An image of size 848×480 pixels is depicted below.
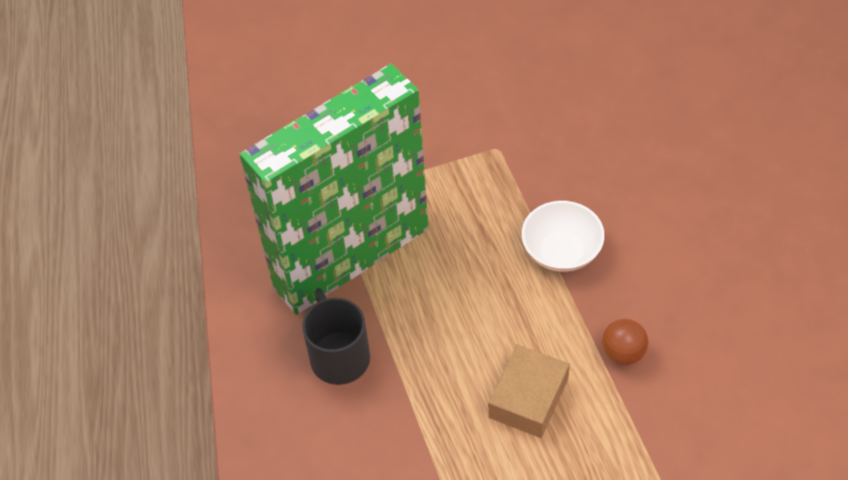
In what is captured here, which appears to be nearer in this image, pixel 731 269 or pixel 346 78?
pixel 731 269

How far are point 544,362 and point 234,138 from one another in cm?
57.4

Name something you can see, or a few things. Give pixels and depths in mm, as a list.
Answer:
- bowl (562, 235): 1785 mm
- box (339, 187): 1605 mm

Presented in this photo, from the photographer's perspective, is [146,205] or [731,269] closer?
[731,269]

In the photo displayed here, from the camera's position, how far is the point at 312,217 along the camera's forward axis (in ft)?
5.287

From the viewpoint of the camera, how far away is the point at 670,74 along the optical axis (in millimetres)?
1941

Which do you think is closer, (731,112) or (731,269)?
(731,269)

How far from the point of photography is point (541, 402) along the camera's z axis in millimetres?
1607

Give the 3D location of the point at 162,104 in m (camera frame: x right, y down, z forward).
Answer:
(-0.567, -0.294, 2.939)

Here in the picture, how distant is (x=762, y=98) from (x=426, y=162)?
1.586 feet

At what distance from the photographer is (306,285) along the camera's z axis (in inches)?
67.12

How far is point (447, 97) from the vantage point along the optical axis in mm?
1936

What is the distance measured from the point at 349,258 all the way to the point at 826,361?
0.606 meters

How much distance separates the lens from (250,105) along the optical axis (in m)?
1.944

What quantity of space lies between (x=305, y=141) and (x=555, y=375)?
16.17 inches

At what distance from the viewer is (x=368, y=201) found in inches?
65.58

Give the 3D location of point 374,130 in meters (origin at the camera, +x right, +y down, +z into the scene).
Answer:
(-0.057, -0.127, 1.572)

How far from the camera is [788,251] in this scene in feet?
5.776
